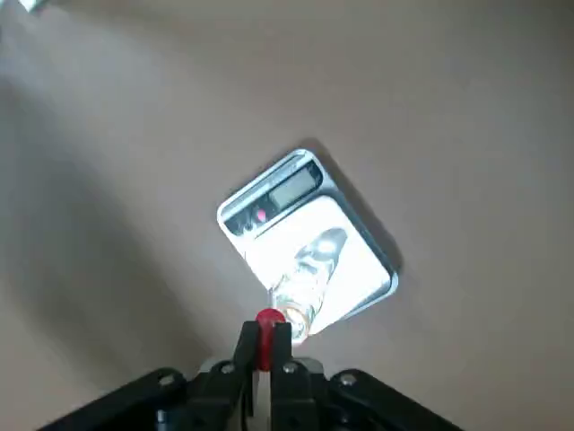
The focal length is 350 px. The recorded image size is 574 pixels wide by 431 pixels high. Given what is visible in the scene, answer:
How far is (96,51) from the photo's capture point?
427mm

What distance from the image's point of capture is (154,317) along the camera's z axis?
0.51m

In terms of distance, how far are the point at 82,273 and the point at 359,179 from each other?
42.7 centimetres

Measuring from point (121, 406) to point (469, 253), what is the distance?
404mm

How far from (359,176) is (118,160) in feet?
1.03

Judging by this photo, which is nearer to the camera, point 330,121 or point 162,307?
point 330,121

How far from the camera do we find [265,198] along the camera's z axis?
0.41 metres

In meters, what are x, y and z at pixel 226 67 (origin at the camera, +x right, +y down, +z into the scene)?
(-0.072, -0.173, 0.402)

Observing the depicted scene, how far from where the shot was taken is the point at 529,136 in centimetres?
36.1

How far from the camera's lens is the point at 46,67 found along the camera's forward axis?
1.461ft

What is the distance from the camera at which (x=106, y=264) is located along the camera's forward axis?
0.51 m

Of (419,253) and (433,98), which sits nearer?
(433,98)

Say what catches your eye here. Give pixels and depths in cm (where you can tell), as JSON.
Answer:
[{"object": "scale", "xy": [305, 238], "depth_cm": 40.5}, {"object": "red bulb", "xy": [267, 341]}]

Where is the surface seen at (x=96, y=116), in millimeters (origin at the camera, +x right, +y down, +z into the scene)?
(-250, -131, 449)

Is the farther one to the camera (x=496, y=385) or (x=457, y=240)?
(x=496, y=385)

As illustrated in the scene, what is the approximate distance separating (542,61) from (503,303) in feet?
0.88

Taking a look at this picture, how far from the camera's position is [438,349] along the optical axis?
1.452ft

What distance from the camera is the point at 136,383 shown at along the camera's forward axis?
0.333ft
